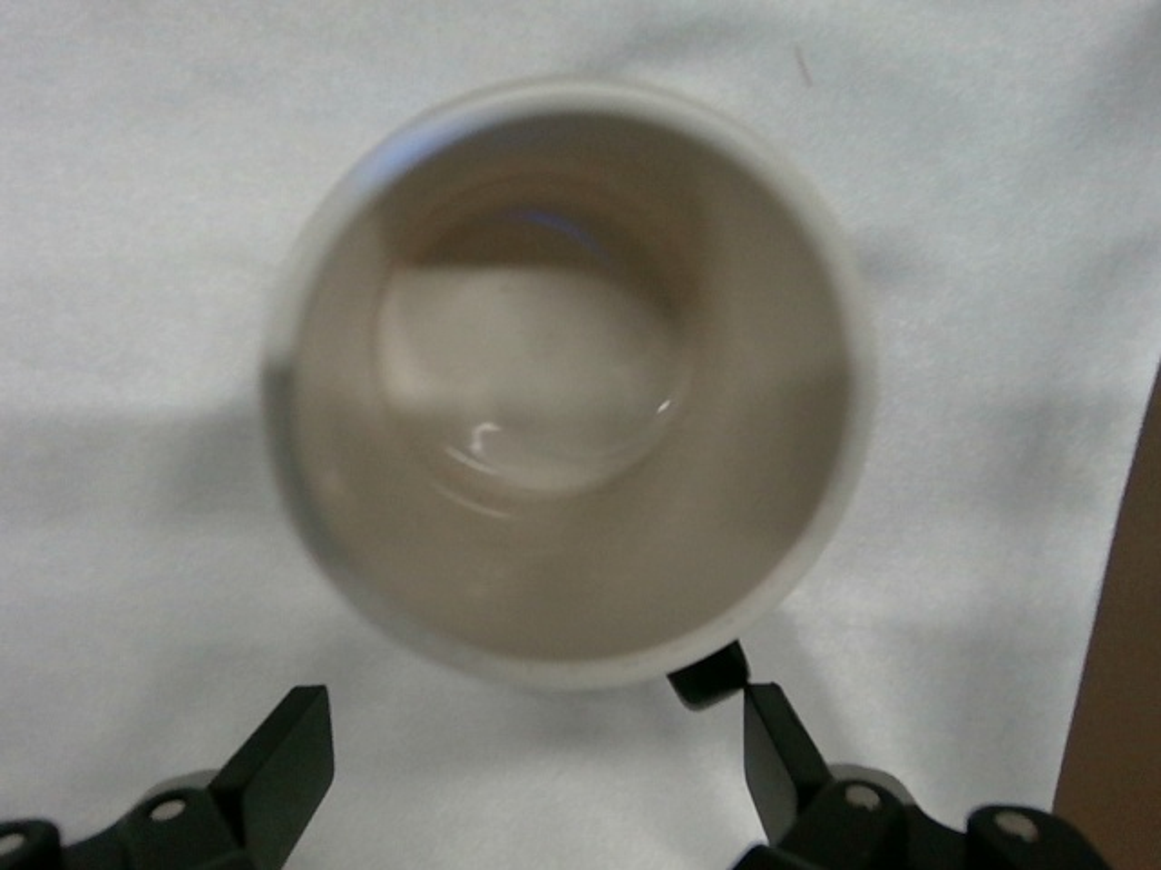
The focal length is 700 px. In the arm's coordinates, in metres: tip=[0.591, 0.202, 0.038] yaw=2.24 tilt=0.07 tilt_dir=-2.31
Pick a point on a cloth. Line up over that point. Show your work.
Cloth: at (976, 140)
Spot straight below the gripper: (546, 645)
Gap right in the picture ≈ 0.120 m
Gap up in the picture ≈ 0.139 m
Picture right, in the arm's axes = (cos(yaw), sin(yaw)) = (cos(2.24), sin(2.24)) = (-0.620, 0.784)
Picture up, in the arm's axes = (-sin(yaw), cos(yaw)) = (-0.784, -0.620)
Move = gap right × picture right + gap up × picture up = 0.120 × (-0.620, 0.784) + 0.139 × (-0.784, -0.620) = (-0.183, 0.008) m
Target = tip + move = (0.591, 0.202) + (-0.183, 0.008) = (0.408, 0.210) m
Length of the move = √((-0.183)² + 0.008²) = 0.183 m
Lined up before the move (within 0.02 m)? 0.183 ≥ 0.02, so no
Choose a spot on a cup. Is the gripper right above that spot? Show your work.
Cup: at (566, 370)
Spot straight below the gripper: (546, 645)
Gap right in the picture ≈ 0.007 m
Gap up in the picture ≈ 0.076 m
Picture right, in the arm's axes = (cos(yaw), sin(yaw)) = (cos(2.24), sin(2.24)) = (-0.620, 0.784)
Picture up, in the arm's axes = (-sin(yaw), cos(yaw)) = (-0.784, -0.620)
Move = gap right × picture right + gap up × picture up = 0.007 × (-0.620, 0.784) + 0.076 × (-0.784, -0.620) = (-0.064, -0.042) m
Target = tip + move = (0.591, 0.202) + (-0.064, -0.042) = (0.527, 0.160) m
Length of the move = √((-0.064)² + (-0.042)²) = 0.077 m
Lined up (within 0.02 m)? 0.077 ≥ 0.02, so no
